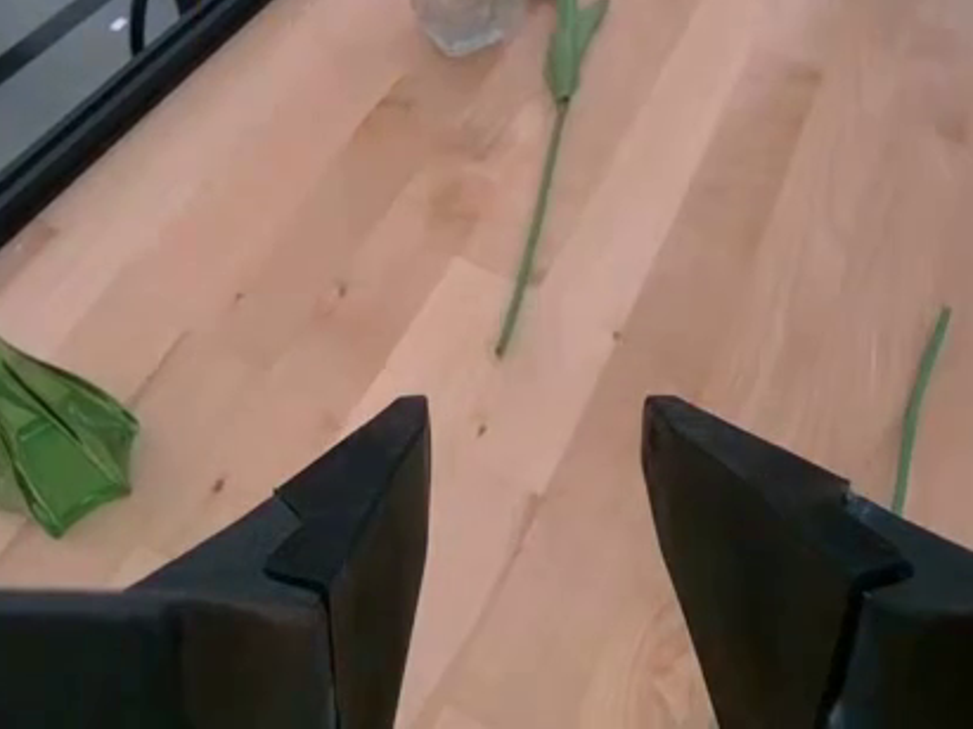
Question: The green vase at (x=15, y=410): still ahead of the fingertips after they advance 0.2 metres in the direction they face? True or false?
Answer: False.

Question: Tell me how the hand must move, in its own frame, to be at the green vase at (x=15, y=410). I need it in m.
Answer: 0.173 metres left, 0.072 metres down, 0.148 metres forward.

